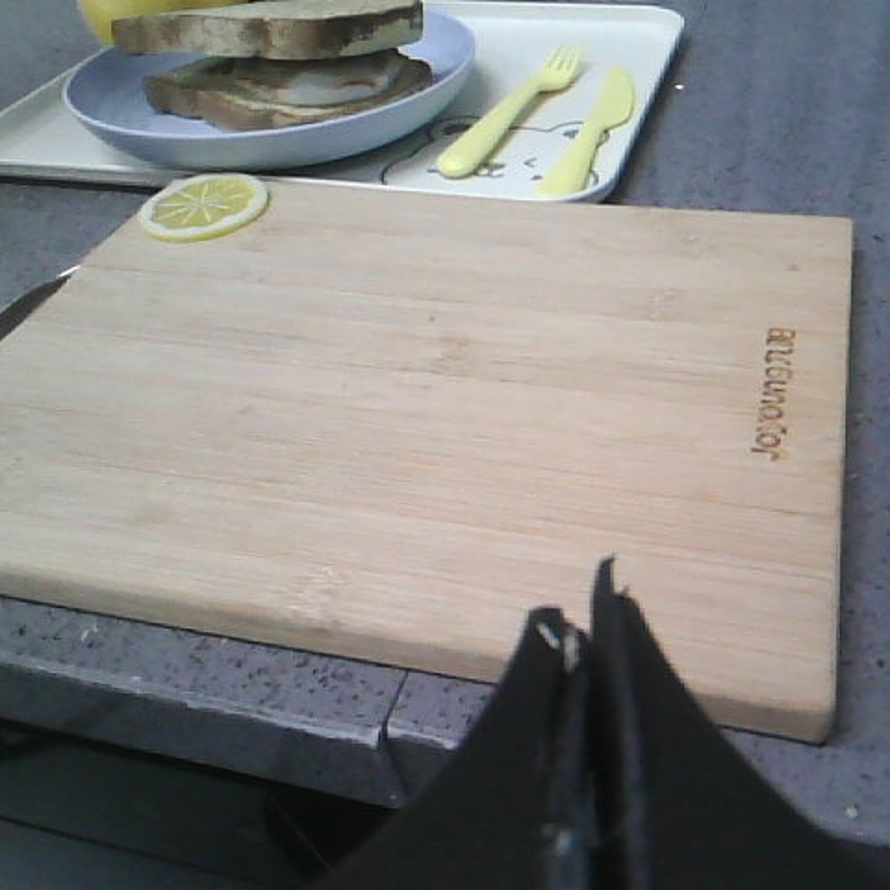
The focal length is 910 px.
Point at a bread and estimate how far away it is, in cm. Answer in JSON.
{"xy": [271, 28], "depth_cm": 44.7}
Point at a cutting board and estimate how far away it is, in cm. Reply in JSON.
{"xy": [366, 425], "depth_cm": 31.3}
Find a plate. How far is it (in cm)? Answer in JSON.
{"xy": [102, 91], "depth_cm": 52.7}
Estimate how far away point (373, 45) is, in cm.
46.6
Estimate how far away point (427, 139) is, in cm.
51.0
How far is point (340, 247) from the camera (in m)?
0.401
